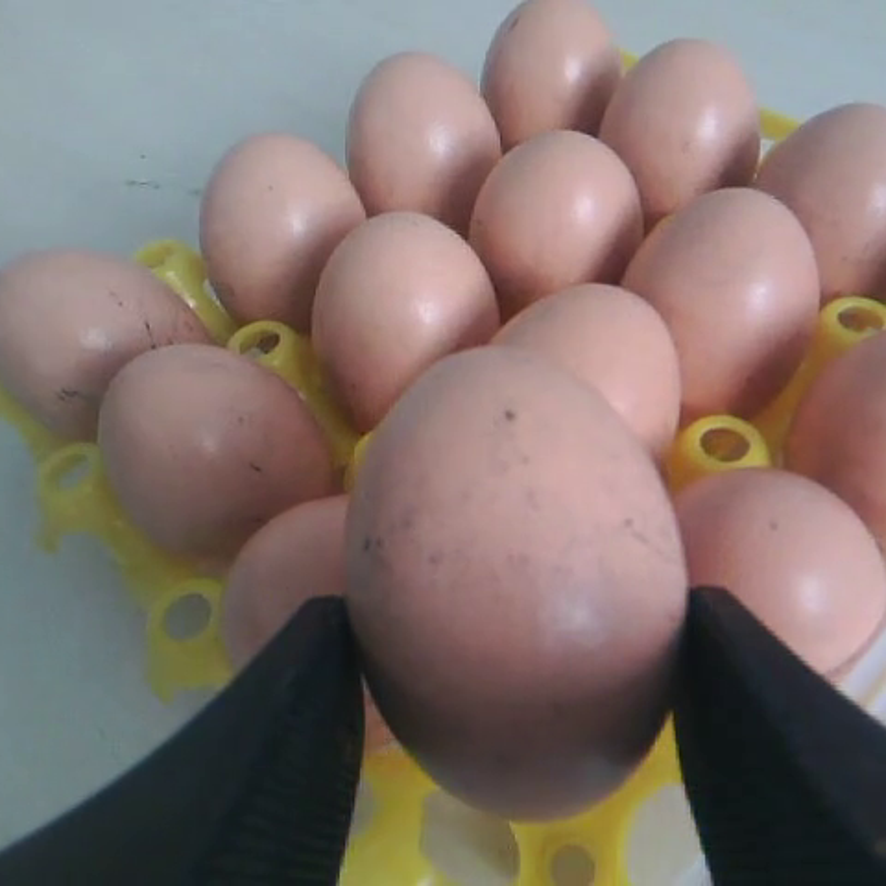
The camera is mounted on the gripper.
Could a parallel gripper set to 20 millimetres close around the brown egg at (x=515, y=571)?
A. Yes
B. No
B
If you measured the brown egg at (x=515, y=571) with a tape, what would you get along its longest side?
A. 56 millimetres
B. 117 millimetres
A
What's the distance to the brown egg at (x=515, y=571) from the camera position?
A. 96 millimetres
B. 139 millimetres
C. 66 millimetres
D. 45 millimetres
A
